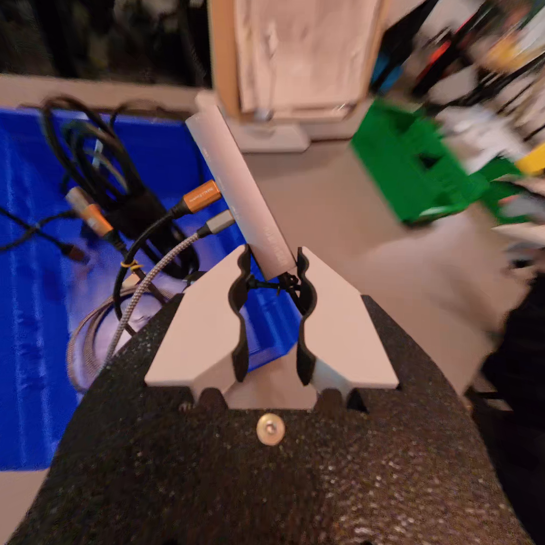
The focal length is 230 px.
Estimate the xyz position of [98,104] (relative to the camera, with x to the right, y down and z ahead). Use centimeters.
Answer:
(-28.6, -27.6, 37.6)

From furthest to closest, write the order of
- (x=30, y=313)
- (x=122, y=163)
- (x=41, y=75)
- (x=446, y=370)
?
1. (x=41, y=75)
2. (x=446, y=370)
3. (x=30, y=313)
4. (x=122, y=163)

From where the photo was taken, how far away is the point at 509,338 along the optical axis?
41.1cm

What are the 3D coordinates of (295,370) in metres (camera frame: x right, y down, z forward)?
(0.030, 0.129, 0.301)

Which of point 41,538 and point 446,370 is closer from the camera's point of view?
point 41,538

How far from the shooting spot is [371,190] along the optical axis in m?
0.562

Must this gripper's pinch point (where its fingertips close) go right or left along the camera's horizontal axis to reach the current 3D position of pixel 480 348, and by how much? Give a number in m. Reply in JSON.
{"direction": "right", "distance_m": 0.409}

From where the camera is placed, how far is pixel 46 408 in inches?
6.65

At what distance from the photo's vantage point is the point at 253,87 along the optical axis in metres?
0.320

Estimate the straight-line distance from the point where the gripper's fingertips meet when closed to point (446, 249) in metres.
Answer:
0.600

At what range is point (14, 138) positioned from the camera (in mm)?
216

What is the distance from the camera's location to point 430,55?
4323 millimetres

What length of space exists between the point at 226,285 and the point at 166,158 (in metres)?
0.282

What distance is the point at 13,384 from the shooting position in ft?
0.481

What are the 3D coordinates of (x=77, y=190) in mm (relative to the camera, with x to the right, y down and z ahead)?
(-134, -57, 157)

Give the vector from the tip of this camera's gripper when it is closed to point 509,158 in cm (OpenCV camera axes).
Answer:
(79.7, -37.0, 61.6)

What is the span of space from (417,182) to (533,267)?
0.791 feet

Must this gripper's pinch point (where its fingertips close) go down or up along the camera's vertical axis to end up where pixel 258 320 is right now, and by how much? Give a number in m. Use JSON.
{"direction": "down", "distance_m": 0.074}

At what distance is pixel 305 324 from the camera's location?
0.266 feet

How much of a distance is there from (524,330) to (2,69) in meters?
2.267

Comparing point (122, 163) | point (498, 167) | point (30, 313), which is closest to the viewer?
point (122, 163)

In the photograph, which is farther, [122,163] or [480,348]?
[480,348]

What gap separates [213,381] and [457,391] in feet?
1.593

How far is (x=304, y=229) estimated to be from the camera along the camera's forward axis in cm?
42.3

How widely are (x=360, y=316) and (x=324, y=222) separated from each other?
0.388m

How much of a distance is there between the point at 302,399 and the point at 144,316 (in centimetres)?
21.7

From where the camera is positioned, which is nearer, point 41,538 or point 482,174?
point 41,538
